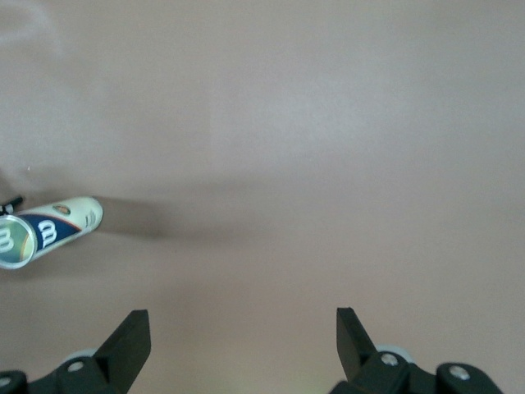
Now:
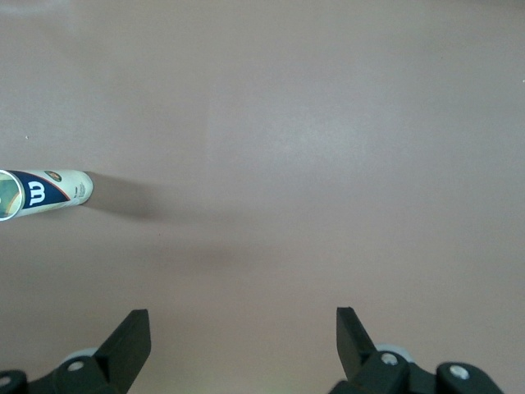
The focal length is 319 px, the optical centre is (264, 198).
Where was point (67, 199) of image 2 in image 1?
[79, 230]
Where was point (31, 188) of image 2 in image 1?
[42, 230]
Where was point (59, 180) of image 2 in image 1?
[68, 213]
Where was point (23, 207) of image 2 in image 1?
[36, 251]
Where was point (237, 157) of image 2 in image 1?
[245, 164]
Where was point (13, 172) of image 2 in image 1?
[22, 216]
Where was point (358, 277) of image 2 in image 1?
[381, 272]
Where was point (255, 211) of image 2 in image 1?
[270, 217]
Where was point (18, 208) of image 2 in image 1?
[32, 252]
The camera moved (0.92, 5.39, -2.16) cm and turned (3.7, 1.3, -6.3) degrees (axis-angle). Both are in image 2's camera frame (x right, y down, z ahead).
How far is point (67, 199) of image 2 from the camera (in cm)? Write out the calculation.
Same point in image 1: (79, 230)
Lens distortion: small
Corrected for the turn = (79, 230) rotated by (-3.7, -1.3, 6.3) degrees = (64, 230)
Disparity in y = 230 - 199 = 31 px
Pixels from centre = 230 - 198 = 32 px
Depth = (focal length * move down - pixels from centre * move ahead) / disparity = (319 * 5.39 - 32 * (-2.16)) / 31 = (1719.41 - (-69.12)) / 31 = 1788.53 / 31 = 57.7 cm
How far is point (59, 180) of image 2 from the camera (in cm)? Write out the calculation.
Same point in image 1: (68, 213)
Lens distortion: small
Corrected for the turn = (68, 213) rotated by (-3.7, -1.3, 6.3) degrees = (56, 212)
Disparity in y = 212 - 180 = 32 px
Pixels from centre = 212 - 198 = 14 px
Depth = (focal length * move down - pixels from centre * move ahead) / disparity = (319 * 5.39 - 14 * (-2.16)) / 32 = (1719.41 - (-30.24)) / 32 = 1749.65 / 32 = 54.7 cm
